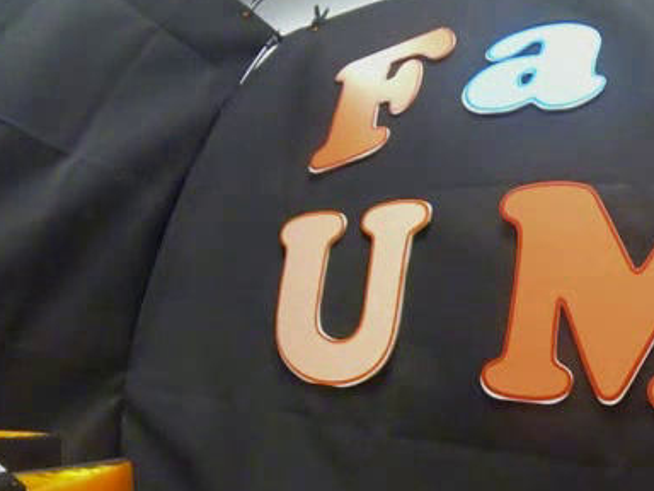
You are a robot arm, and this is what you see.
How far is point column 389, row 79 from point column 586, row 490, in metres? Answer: 0.83 metres
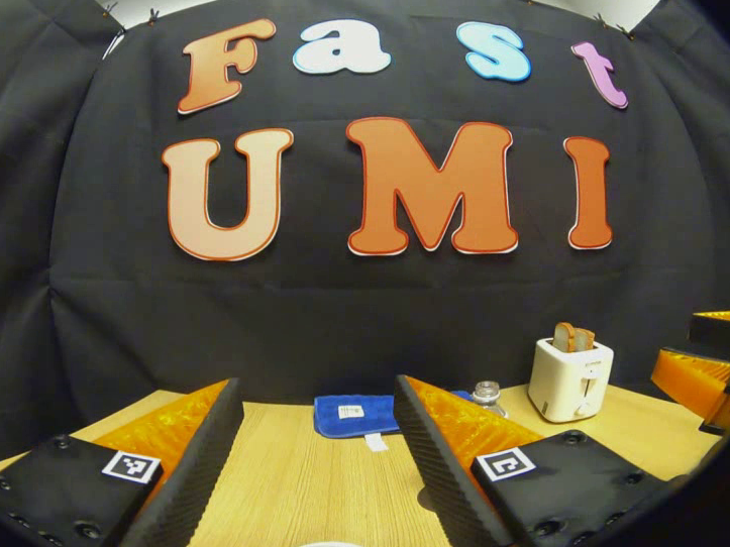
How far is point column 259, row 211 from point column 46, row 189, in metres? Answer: 0.57 metres
